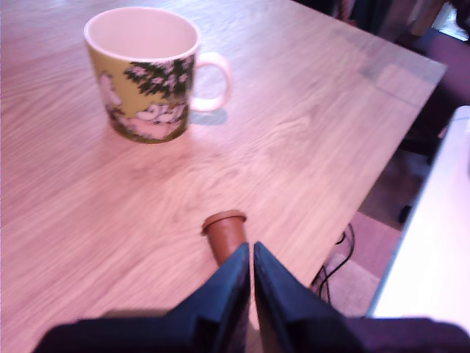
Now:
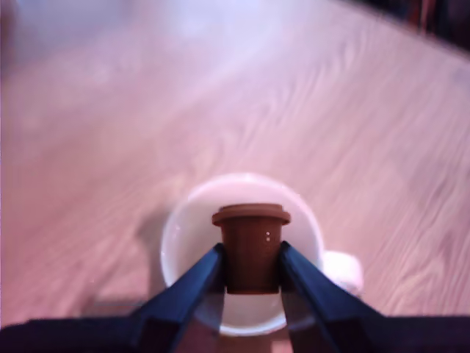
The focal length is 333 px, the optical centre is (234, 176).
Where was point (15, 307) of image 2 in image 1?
out of view
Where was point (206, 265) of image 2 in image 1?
on the gripper
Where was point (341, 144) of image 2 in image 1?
[244, 57]
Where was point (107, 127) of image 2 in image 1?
[58, 32]
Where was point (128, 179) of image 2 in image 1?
[71, 59]
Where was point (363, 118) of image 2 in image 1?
[263, 46]
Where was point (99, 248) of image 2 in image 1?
[41, 92]
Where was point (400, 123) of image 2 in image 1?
[290, 51]
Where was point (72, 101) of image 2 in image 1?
[31, 17]
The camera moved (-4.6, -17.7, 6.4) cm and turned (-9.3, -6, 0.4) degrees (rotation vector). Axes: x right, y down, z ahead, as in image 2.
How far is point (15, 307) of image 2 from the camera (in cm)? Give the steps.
In image 1: out of view, so can't triangulate
Depth ≈ 21.6 cm
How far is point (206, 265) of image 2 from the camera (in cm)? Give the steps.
In image 1: it moves with the camera, so can't triangulate
Depth ≈ 10.9 cm
